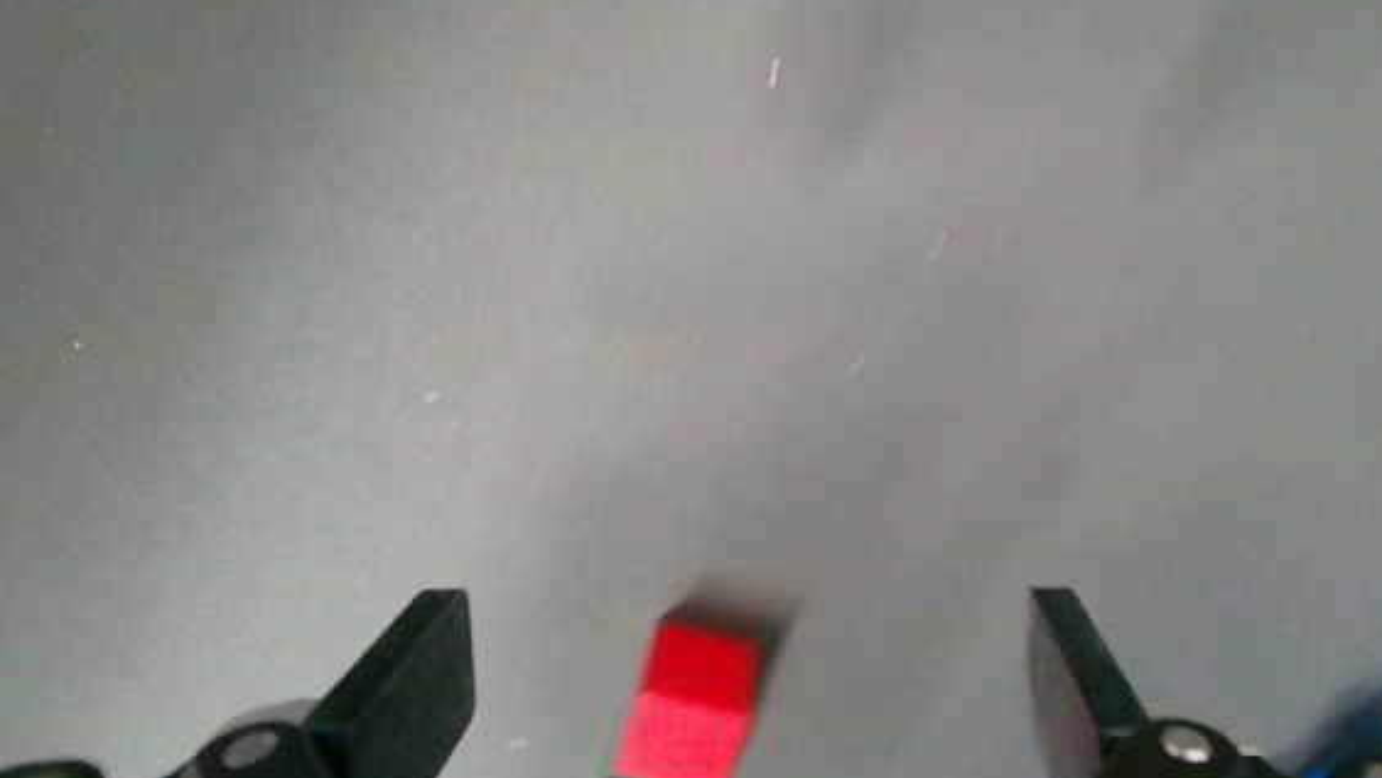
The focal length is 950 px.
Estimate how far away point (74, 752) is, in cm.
34.1
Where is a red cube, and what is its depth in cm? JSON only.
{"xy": [683, 732], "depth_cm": 29.1}
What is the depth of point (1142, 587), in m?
0.323
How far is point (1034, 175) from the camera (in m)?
0.275
